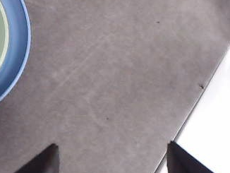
(1) distance camera the point at column 216, row 50
Give it in centimeters. No need to be exact. Digits only.
Solution: 48
(2) the point at column 13, row 54 vs the point at column 103, row 141, which is further away
Solution: point at column 103, row 141
(3) Looking at this photo, what's the depth of the point at column 10, row 162 in centimeters? No need to be exact. Digits only.
Solution: 31
(4) How far does the camera sit from the point at column 56, row 62 in centimeters? No need to be exact. Digits only.
Solution: 36
(5) I want to know how far the point at column 27, row 126 is from the camera. Give it in centimeters. No need to be exact. Digits only.
Solution: 32
